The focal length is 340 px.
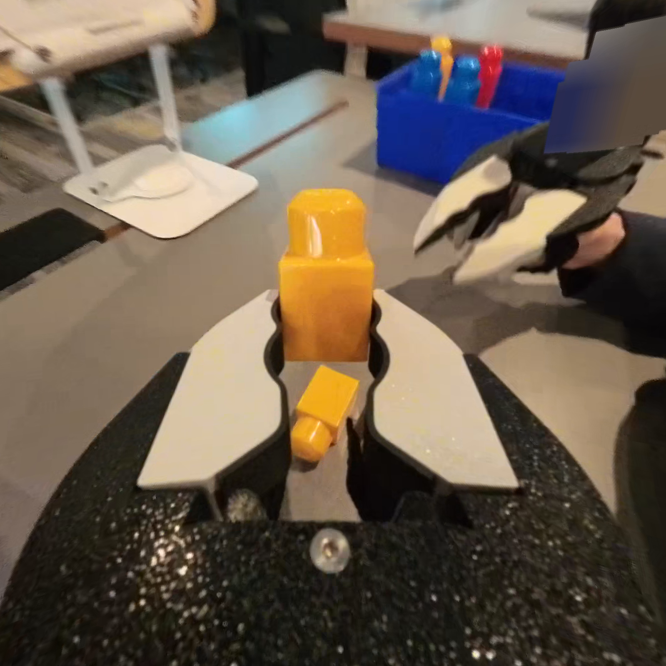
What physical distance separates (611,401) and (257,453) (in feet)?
1.02

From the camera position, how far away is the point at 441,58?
0.40 meters

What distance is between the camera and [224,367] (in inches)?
3.50

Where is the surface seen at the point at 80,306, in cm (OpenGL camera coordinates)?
(-24.1, 2.7, -31.2)

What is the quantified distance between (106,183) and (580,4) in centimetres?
130.3

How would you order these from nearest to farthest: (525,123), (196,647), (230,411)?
(196,647), (230,411), (525,123)

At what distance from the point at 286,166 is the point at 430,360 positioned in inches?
19.02

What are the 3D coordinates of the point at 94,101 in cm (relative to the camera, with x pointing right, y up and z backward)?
(-174.1, 169.4, -232.5)

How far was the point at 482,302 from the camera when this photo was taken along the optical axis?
332mm

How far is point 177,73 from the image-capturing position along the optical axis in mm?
2760

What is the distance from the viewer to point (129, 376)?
0.884 ft

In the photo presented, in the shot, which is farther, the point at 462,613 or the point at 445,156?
the point at 445,156

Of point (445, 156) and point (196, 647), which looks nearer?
point (196, 647)

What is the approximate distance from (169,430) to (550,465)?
0.256 ft

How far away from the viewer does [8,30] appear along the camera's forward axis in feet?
0.80

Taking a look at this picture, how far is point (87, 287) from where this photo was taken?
32.8 centimetres

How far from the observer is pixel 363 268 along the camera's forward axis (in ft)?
0.35

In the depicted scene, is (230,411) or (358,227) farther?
(358,227)

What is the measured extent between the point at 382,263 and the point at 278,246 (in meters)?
0.12

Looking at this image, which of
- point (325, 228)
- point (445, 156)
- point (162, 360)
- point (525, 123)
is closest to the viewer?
point (325, 228)

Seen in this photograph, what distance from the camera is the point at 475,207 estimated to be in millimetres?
232

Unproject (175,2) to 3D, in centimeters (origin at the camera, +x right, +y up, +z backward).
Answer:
(-17.6, 37.1, -35.3)

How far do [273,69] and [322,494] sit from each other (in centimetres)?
151.9
